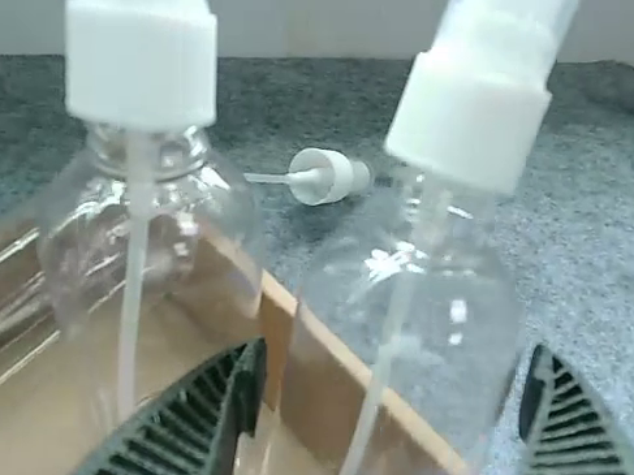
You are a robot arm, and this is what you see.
I need to know which of the spot at pixel (57,145) and the spot at pixel (133,437) is farther from the camera.

the spot at pixel (57,145)

Hey, which is nearer the camera, the spot at pixel (604,474) or the spot at pixel (250,150)?

the spot at pixel (604,474)

What distance separates the spot at pixel (598,253) from the camera?

10.6 inches

How far is the spot at pixel (592,270) from me, looking through this camera?

10.2 inches

How far is the spot at pixel (335,220) from where the picture was taken?

10.1 inches

Report the point-to-point distance between the spot at pixel (598,253) and the spot at pixel (604,474).

8.1 inches

